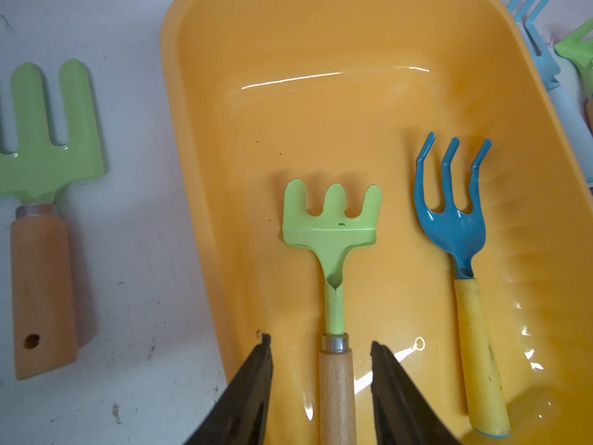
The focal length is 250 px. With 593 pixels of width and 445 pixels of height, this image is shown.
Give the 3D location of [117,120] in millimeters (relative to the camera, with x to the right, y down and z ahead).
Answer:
(-127, -68, 189)

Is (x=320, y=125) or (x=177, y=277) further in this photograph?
(x=320, y=125)

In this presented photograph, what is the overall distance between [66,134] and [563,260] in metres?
0.37

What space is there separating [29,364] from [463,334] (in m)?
0.27

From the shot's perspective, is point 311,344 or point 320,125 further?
point 320,125

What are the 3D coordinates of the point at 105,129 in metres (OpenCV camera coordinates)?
(-0.133, -0.062, 0.187)

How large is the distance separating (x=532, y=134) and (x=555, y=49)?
8.66 inches

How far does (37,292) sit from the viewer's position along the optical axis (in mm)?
147

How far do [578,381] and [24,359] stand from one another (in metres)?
0.36

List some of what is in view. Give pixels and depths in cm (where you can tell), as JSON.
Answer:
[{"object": "blue three-pronged fork", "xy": [451, 223], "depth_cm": 20.1}, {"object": "pale-blue fork", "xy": [574, 134]}, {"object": "flat green fork", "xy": [35, 161], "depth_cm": 17.5}, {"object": "light-green metal hand rake", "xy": [332, 227], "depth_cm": 18.3}, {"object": "scuffed white table", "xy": [135, 270], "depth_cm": 17.3}, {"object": "shallow yellow-orange plastic storage box", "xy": [347, 96], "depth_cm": 21.8}]

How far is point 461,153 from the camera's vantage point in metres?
0.22

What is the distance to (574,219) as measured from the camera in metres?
0.17

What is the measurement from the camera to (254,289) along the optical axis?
0.18 meters

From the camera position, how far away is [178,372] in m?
0.17

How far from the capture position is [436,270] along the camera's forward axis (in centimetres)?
20.1

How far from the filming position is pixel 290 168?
0.20 m

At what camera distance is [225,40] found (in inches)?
6.64

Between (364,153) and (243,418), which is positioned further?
(364,153)
